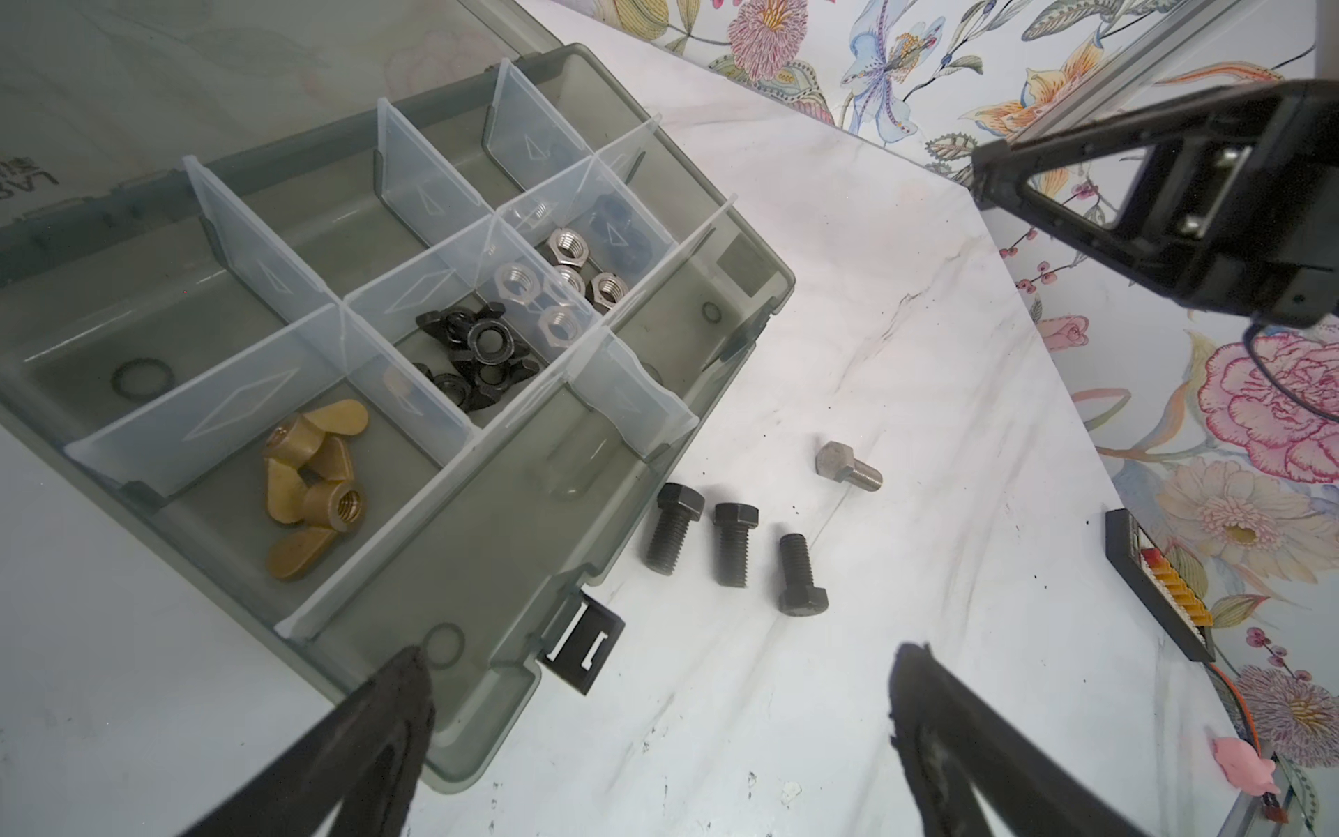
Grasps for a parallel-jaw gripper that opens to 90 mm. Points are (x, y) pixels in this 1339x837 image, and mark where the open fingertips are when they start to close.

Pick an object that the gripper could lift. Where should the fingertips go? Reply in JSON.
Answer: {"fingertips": [[749, 574], [827, 580]]}

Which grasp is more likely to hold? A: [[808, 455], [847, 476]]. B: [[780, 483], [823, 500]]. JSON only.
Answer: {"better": "A", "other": "misses"}

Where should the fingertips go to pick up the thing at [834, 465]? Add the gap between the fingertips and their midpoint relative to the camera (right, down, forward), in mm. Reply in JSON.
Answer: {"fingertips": [[822, 511], [831, 420]], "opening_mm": 69, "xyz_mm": [113, 37, 325]}

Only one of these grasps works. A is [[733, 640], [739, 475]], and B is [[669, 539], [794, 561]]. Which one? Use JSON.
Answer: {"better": "A", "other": "blocked"}

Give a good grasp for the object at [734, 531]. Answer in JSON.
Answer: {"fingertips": [[703, 474], [746, 624]]}

